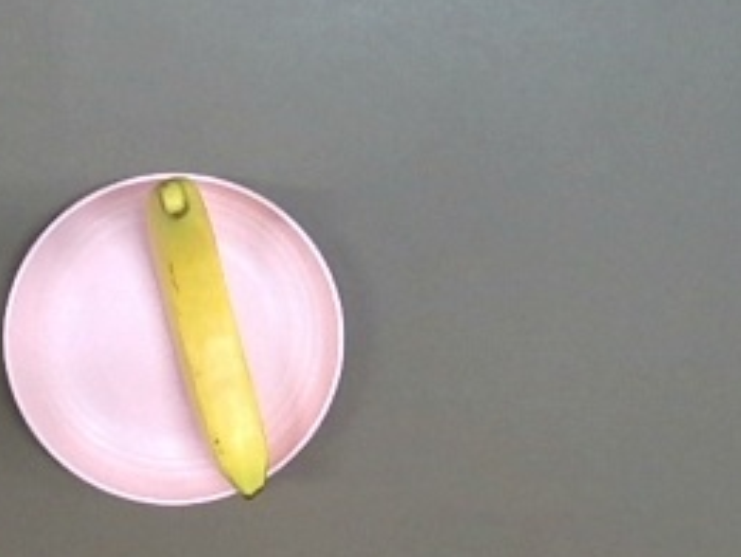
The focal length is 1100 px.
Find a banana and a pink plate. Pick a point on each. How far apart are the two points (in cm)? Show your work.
Banana: at (183, 237), depth ≈ 61.8 cm
Pink plate: at (89, 345), depth ≈ 65.2 cm
Difference across the image ≈ 8.5 cm
Depth difference = 65.2 - 61.8 = 3.4 cm
Total distance = √(difference across the image² + depth difference²) = √(8.5² + 3.4²) = 9.2 cm
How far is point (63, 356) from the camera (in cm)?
65.1
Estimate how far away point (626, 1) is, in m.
0.641
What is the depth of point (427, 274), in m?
0.662
